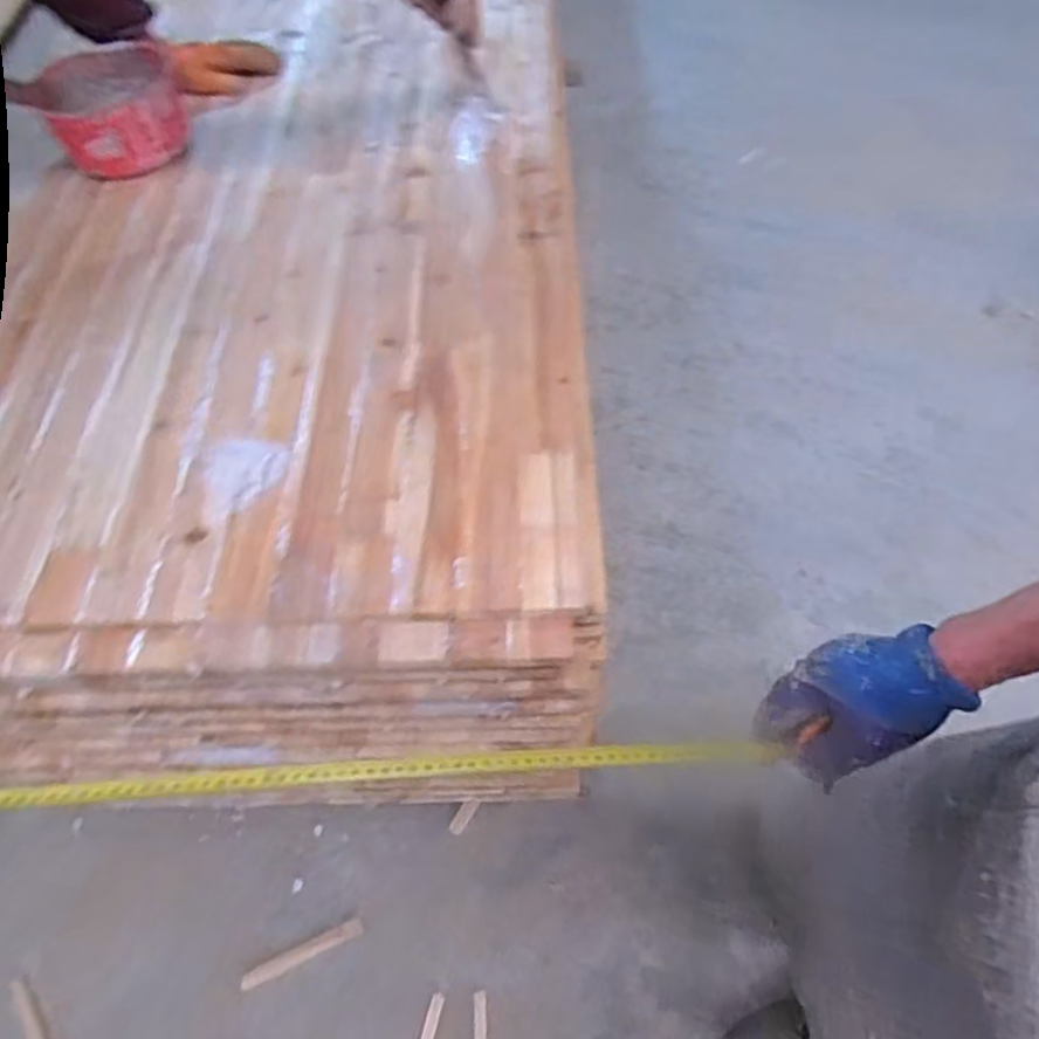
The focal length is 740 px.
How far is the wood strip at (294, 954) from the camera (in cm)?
110.4
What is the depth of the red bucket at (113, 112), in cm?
104.7
